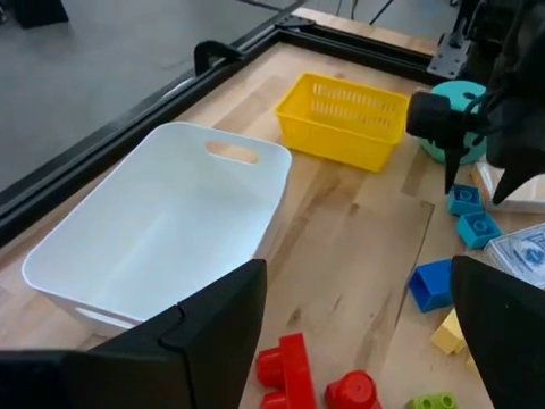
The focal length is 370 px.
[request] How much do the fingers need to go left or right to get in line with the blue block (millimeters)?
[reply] Right: 83 millimetres
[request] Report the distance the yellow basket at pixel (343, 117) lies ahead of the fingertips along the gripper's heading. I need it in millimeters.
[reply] ~440 millimetres
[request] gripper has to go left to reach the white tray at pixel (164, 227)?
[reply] Yes
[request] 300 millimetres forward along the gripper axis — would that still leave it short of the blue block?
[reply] No
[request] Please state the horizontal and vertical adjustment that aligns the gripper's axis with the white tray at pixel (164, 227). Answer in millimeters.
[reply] Left: 175 millimetres, down: 90 millimetres
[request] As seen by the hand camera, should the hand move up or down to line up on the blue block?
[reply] Down
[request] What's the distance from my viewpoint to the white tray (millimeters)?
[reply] ~371 millimetres
